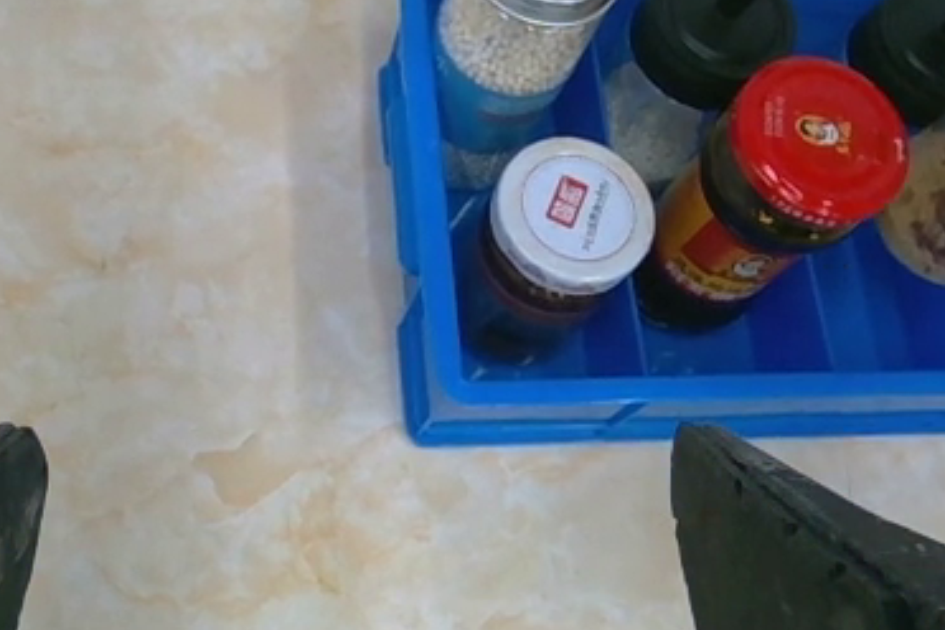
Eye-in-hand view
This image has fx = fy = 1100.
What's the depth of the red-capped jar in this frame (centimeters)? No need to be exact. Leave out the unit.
38
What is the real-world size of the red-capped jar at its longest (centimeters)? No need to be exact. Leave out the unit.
12
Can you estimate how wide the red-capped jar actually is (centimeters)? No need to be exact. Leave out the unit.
6
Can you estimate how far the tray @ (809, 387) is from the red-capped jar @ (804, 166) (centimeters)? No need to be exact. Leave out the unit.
9
